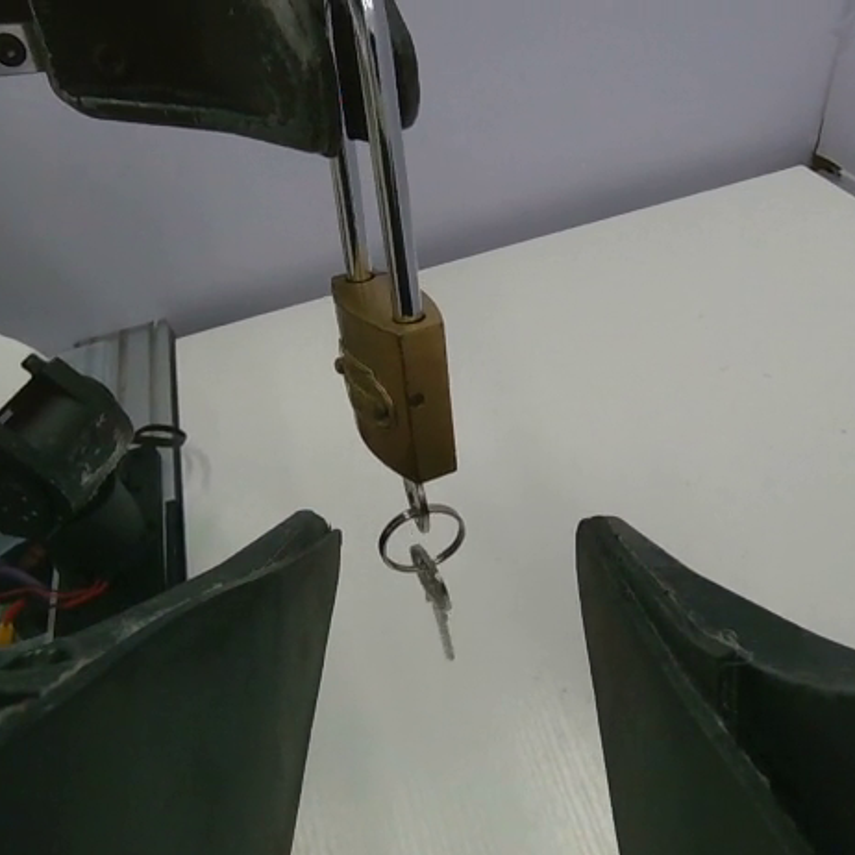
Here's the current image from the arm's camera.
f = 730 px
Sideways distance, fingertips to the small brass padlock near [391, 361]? left by 9 millimeters
